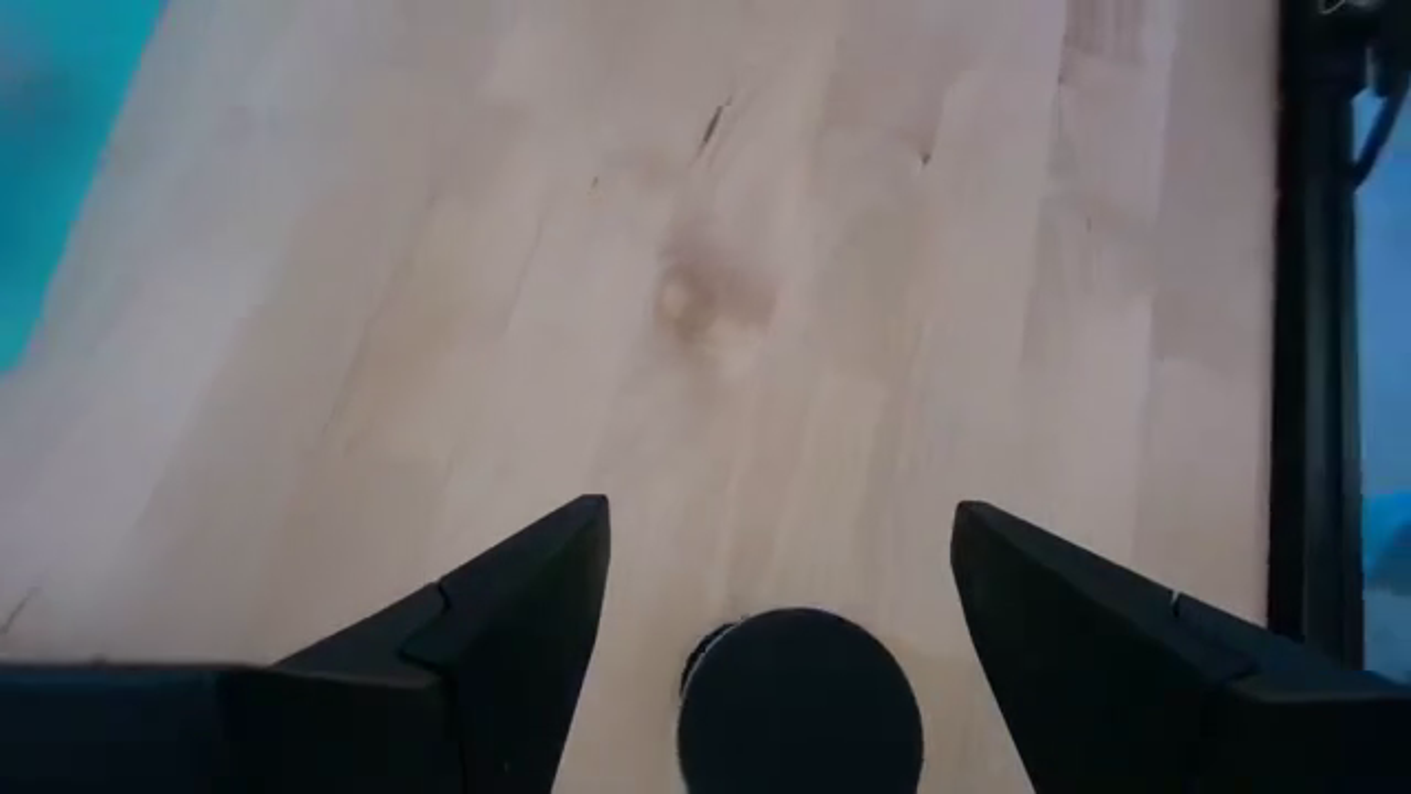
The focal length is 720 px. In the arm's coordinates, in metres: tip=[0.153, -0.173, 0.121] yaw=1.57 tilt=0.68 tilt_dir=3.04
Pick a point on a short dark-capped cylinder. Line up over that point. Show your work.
Short dark-capped cylinder: at (794, 700)
Spot straight below the gripper: (711, 594)
Error right in the picture ≈ 0.008 m
Error up in the picture ≈ -0.027 m
Picture right, in the arm's axes = (cos(yaw), sin(yaw)) = (cos(1.57), sin(1.57)) = (0.001, 1.000)
Picture up, in the arm's axes = (-sin(yaw), cos(yaw)) = (-1.000, 0.001)
Move = error right · picture right + error up · picture up = 0.008 · (0.001, 1.000) + (-0.027) · (-1.000, 0.001) = (0.027, 0.008) m
Target = tip + move = (0.153, -0.173) + (0.027, 0.008) = (0.180, -0.165) m
Length of the move = √(0.027² + 0.008²) = 0.028 m
Already lined up (within 0.02 m)? 0.028 ≥ 0.02, so no
